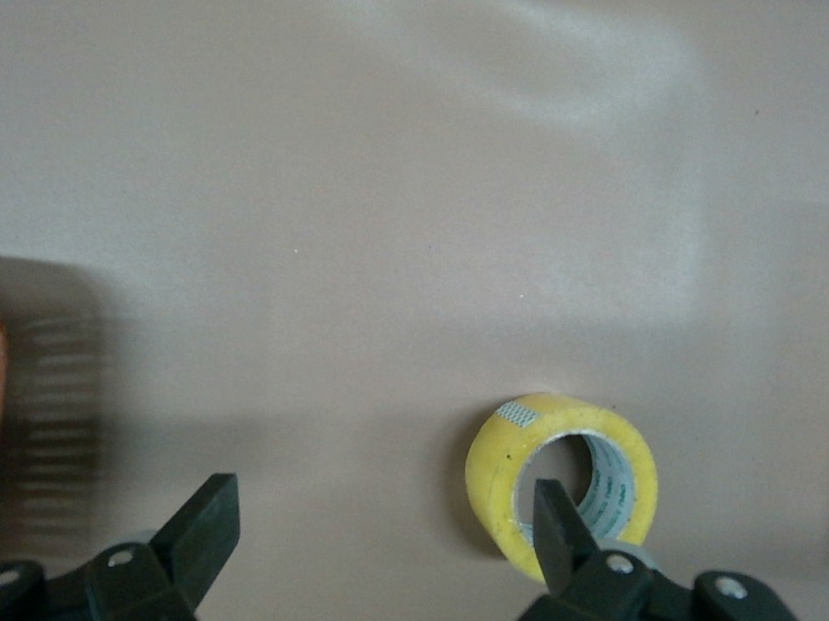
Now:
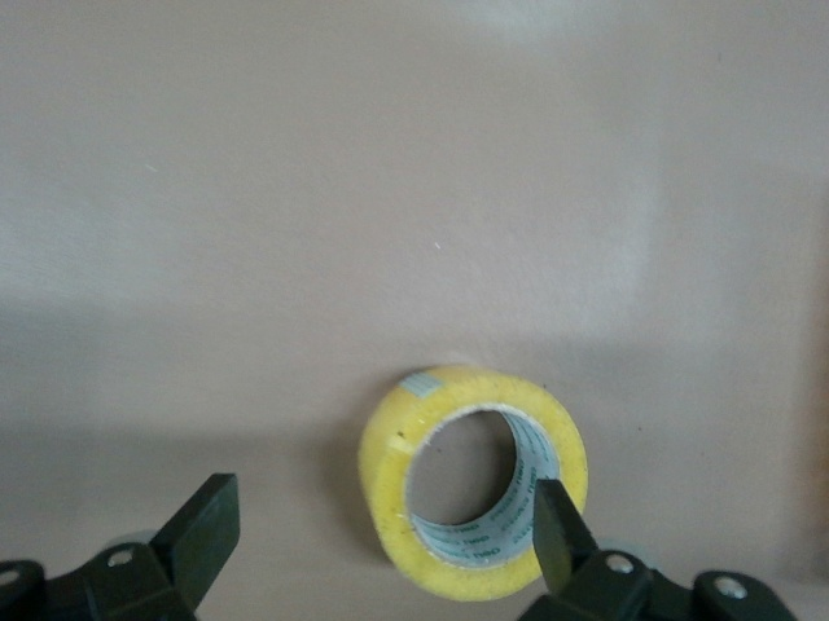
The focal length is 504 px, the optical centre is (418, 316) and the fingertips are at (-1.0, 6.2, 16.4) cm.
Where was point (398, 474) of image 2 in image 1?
[508, 488]
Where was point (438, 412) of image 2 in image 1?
[537, 438]
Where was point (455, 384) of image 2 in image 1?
[548, 415]
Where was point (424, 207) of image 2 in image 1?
[509, 265]
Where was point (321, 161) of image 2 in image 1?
[426, 234]
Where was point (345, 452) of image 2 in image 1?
[454, 468]
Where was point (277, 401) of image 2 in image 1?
[400, 429]
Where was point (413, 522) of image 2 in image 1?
[520, 524]
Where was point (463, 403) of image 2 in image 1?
[556, 429]
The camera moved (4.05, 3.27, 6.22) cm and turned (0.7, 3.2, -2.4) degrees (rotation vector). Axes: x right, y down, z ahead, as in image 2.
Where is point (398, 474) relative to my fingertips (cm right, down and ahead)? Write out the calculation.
In image 1: (508, 488)
Lens distortion: small
With the camera's turn undone = (508, 488) rotated by (-0.7, -3.2, 2.4) degrees = (472, 497)
Shift in x = 472 − 398 = 74 px
Pixels from centre = 472 − 418 = 54 px
Depth = (focal length × move right − pixels from centre × move ahead) ÷ shift = (504 × 4.05 − 54 × 6.22) ÷ 74 = (2041.2 − 335.88) ÷ 74 = 1705.32 ÷ 74 = 23.0 cm
Right of the camera = (x − centre x) × depth ÷ focal length = (398 − 418) × 23.0 ÷ 504 = -0.9 cm
Down from the camera = (y − centre y) × depth ÷ focal length = (474 − 316) × 23.0 ÷ 504 = 7.2 cm
Offset = (right, down, depth) − fingertips = (-0.9, 7.2, 23.0) − (-1.0, 6.2, 16.4) = (0.1, 1.0, 6.6) cm
Between the fingers? no
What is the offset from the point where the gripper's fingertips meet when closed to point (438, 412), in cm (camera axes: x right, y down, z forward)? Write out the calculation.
In image 1: (537, 438)
Lens distortion: small
With the camera's turn undone = (537, 438) rotated by (-0.7, -3.2, 2.4) degrees = (503, 447)
Shift in x = 503 − 438 = 65 px
Pixels from centre = 503 − 418 = 85 px
Depth = (focal length × move right − pixels from centre × move ahead) ÷ shift = (504 × 4.05 − 85 × 6.22) ÷ 65 = (2041.2 − 528.7) ÷ 65 = 1512.5 ÷ 65 = 23.3 cm
Right of the camera = (x − centre x) × depth ÷ focal length = (438 − 418) × 23.3 ÷ 504 = 0.9 cm
Down from the camera = (y − centre y) × depth ÷ focal length = (412 − 316) × 23.3 ÷ 504 = 4.4 cm
Offset = (right, down, depth) − fingertips = (0.9, 4.4, 23.3) − (-1.0, 6.2, 16.4) = (1.9, -1.8, 6.9) cm
Between the fingers? no
